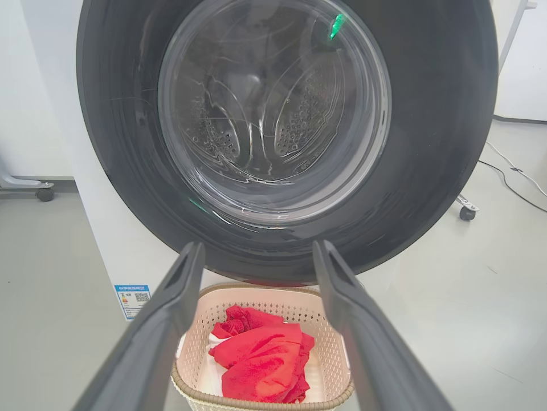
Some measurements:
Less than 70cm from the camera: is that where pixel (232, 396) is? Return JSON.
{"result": true}

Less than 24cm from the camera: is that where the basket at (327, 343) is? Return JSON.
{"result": false}

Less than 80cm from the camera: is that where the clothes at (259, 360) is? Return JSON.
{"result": true}

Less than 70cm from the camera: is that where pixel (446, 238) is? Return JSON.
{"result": false}

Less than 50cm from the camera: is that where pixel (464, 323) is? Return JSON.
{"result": false}

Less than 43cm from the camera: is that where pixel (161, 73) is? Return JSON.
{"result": true}

